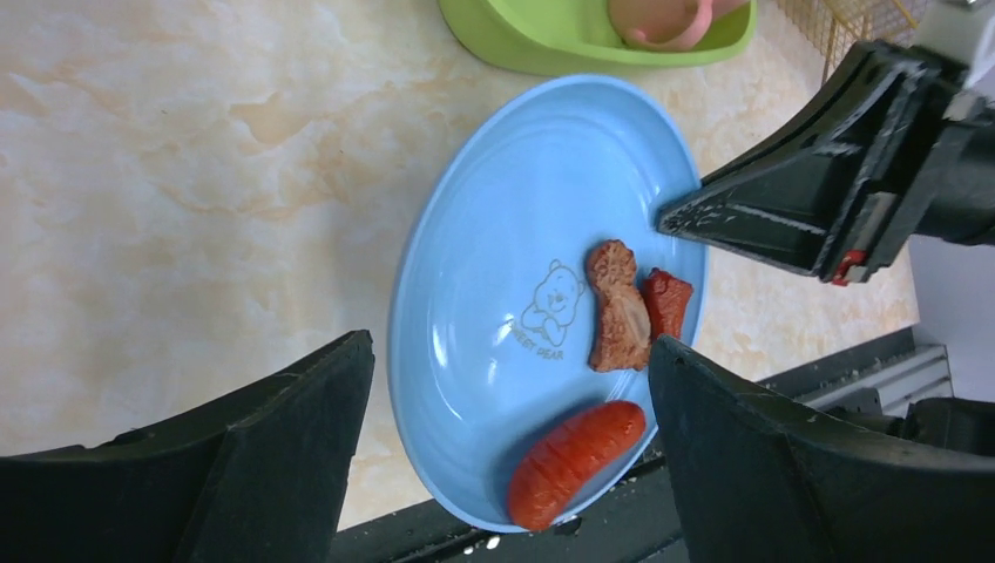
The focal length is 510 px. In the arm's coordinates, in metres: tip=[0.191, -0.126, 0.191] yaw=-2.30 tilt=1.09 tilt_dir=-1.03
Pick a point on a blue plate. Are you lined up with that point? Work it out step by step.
Blue plate: at (561, 178)
Spot straight below the gripper: (435, 348)
Gap right in the image ≈ 0.057 m
Gap up in the image ≈ 0.076 m
Image right, in the arm's axes = (cos(yaw), sin(yaw)) = (cos(-2.30), sin(-2.30)) = (-0.666, -0.746)
Image up, in the arm's axes = (-sin(yaw), cos(yaw)) = (0.746, -0.666)
Move = gap right × image right + gap up × image up = 0.057 × (-0.666, -0.746) + 0.076 × (0.746, -0.666) = (0.019, -0.093) m
Goal = tip + move = (0.191, -0.126) + (0.019, -0.093) = (0.210, -0.219) m
Length of the move = √(0.019² + (-0.093)²) = 0.095 m
Lined up (within 0.02 m)? 0.095 ≥ 0.02, so no
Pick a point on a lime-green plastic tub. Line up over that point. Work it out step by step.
Lime-green plastic tub: at (533, 29)
Spot straight below the gripper: (435, 348)
Gap right in the image ≈ 0.075 m
Gap up in the image ≈ 0.185 m
Image right, in the arm's axes = (cos(yaw), sin(yaw)) = (cos(-2.30), sin(-2.30)) = (-0.666, -0.746)
Image up, in the arm's axes = (-sin(yaw), cos(yaw)) = (0.746, -0.666)
Move = gap right × image right + gap up × image up = 0.075 × (-0.666, -0.746) + 0.185 × (0.746, -0.666) = (0.088, -0.179) m
Goal = tip + move = (0.191, -0.126) + (0.088, -0.179) = (0.279, -0.305) m
Length of the move = √(0.088² + (-0.179)²) = 0.199 m
Lined up already (within 0.02 m)? 0.199 ≥ 0.02, so no
